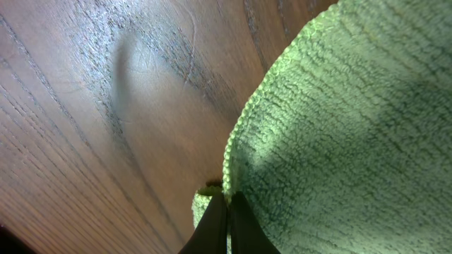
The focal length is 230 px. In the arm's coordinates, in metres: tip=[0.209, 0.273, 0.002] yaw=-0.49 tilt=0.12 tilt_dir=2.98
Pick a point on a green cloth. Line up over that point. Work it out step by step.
Green cloth: pixel (337, 163)
Where the gripper would land: (227, 185)
Error right in the picture ≈ 0.045 m
Error up in the picture ≈ 0.020 m
Picture right, in the arm's axes = (cos(yaw), sin(yaw)) = (cos(-0.49), sin(-0.49)) = (0.882, -0.471)
Picture up, in the arm's axes = (-sin(yaw), cos(yaw)) = (0.471, 0.882)
Move = error right × picture right + error up × picture up = 0.045 × (0.882, -0.471) + 0.020 × (0.471, 0.882) = (0.049, -0.004) m
Target = tip + move = (0.209, 0.273) + (0.049, -0.004) = (0.258, 0.269) m
Length of the move = √(0.049² + (-0.004)²) = 0.049 m
Lined up already (within 0.02 m)? 0.049 ≥ 0.02, so no
